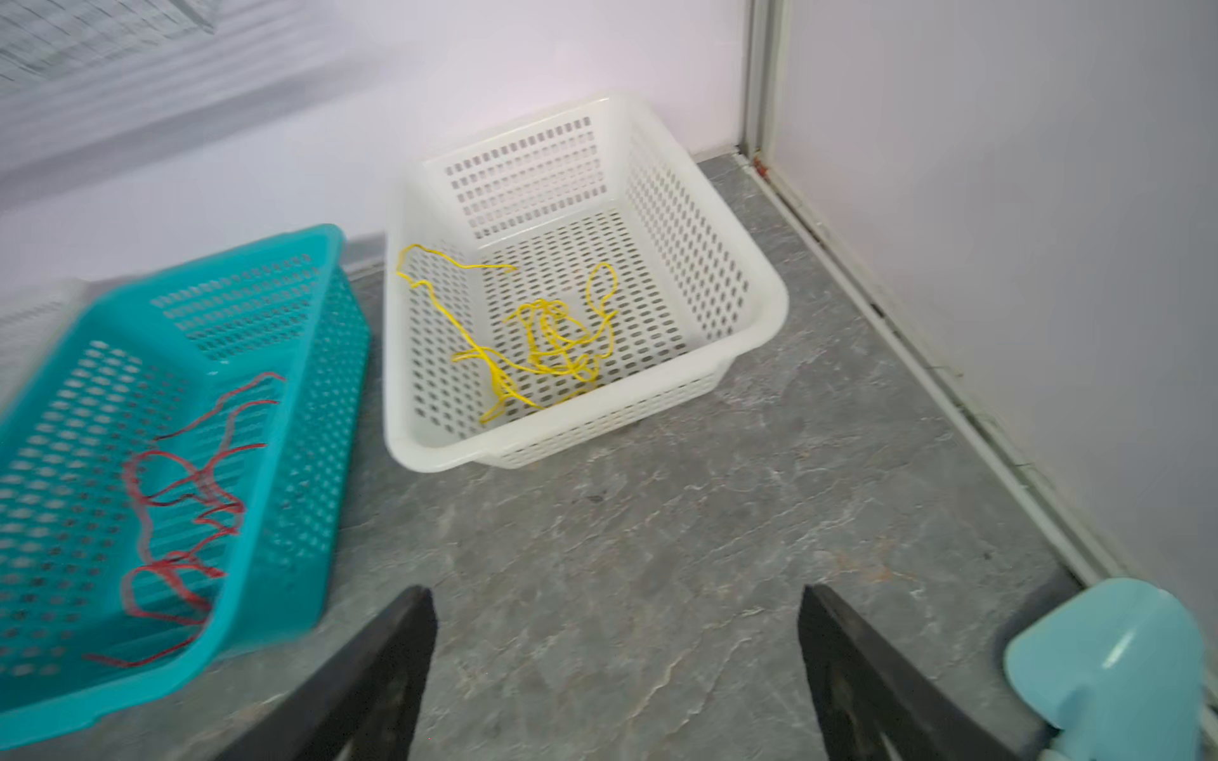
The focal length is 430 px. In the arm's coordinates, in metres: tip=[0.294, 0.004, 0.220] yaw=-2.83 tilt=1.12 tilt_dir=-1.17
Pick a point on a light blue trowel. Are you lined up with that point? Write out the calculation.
Light blue trowel: at (1106, 664)
Spot straight below the gripper: (675, 671)
Error right in the picture ≈ 0.220 m
Error up in the picture ≈ -0.003 m
Picture right, in the arm's axes = (cos(yaw), sin(yaw)) = (cos(-2.83), sin(-2.83)) = (-0.952, -0.307)
Picture up, in the arm's axes = (-sin(yaw), cos(yaw)) = (0.307, -0.952)
Move = error right × picture right + error up × picture up = 0.220 × (-0.952, -0.307) + (-0.003) × (0.307, -0.952) = (-0.210, -0.065) m
Goal = tip + move = (0.294, 0.004) + (-0.210, -0.065) = (0.084, -0.061) m
Distance to move = √((-0.210)² + (-0.065)²) = 0.220 m
Lined up (within 0.02 m)? 0.220 ≥ 0.02, so no
